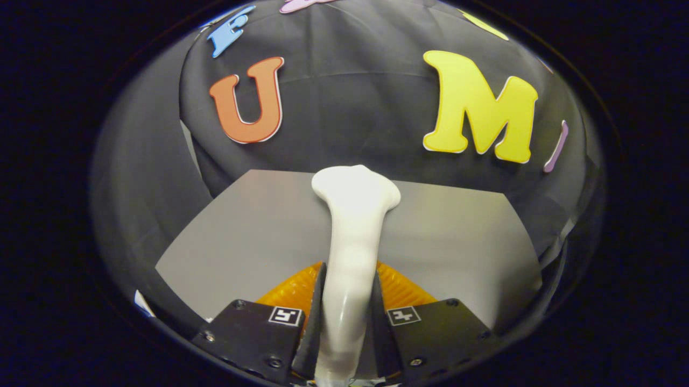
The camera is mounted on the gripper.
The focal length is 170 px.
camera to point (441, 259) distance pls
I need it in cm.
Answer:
13.0 centimetres or so.
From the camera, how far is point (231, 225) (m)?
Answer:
Maybe 0.170 metres.
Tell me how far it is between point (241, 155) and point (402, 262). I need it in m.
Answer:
Estimated: 0.544 metres.
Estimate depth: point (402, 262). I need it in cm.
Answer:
I'd estimate 13.4 centimetres.
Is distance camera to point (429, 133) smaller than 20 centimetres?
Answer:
No.
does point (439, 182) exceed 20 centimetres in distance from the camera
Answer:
Yes.
